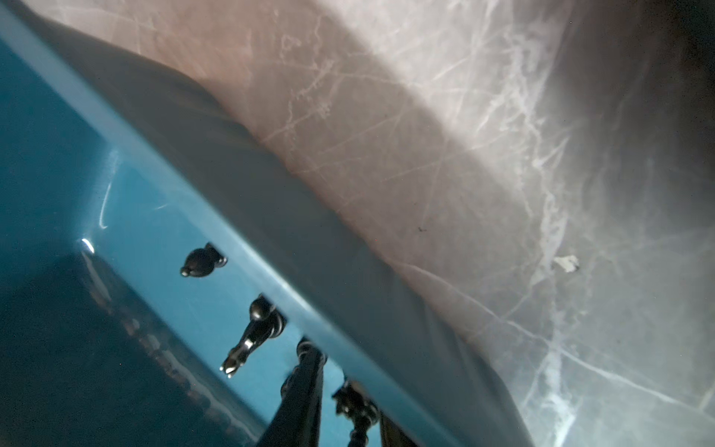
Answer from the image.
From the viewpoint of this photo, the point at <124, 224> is 13.5 cm away.
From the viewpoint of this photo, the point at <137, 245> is 13.7 cm away.
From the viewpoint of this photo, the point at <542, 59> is 7.8 cm away.
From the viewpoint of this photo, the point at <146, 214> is 13.0 cm away.
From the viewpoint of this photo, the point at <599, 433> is 10.3 cm away.
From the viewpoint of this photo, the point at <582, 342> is 9.6 cm away.
